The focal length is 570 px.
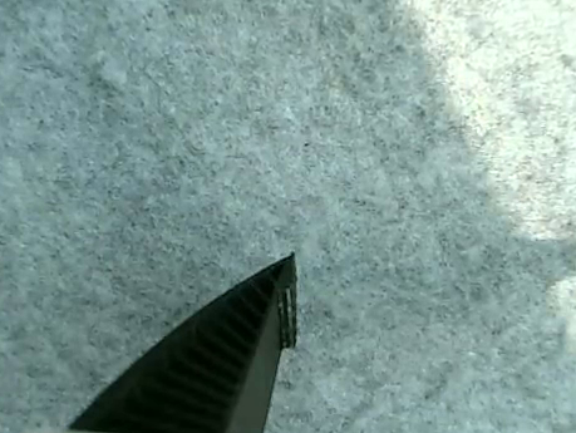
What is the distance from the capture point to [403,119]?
141 millimetres

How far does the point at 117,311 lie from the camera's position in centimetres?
18.4

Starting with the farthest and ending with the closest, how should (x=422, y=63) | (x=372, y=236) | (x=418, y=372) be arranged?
(x=418, y=372) → (x=372, y=236) → (x=422, y=63)

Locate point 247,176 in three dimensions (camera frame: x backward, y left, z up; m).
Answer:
(-0.154, 0.011, 0.011)

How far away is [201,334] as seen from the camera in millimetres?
108

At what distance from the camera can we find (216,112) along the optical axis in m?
0.146

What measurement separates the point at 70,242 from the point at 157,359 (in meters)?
0.085

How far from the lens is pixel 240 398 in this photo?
94mm

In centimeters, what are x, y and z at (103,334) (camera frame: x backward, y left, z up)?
(-19.0, 6.0, -3.8)

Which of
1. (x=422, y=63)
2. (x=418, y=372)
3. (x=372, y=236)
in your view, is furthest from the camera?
(x=418, y=372)

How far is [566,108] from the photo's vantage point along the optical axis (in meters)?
0.135

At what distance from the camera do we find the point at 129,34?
5.45 inches

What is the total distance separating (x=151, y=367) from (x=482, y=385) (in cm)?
12.5

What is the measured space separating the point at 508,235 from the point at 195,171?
0.289ft

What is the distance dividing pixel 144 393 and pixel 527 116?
0.107 metres

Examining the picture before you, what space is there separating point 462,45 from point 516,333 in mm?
91

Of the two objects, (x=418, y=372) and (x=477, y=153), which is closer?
(x=477, y=153)

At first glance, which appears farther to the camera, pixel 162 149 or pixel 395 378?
pixel 395 378

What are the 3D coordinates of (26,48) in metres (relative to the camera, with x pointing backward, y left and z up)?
(-0.144, 0.064, 0.042)

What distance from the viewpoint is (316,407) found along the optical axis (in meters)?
0.196

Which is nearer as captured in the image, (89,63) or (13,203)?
(89,63)

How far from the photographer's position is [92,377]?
7.92 inches
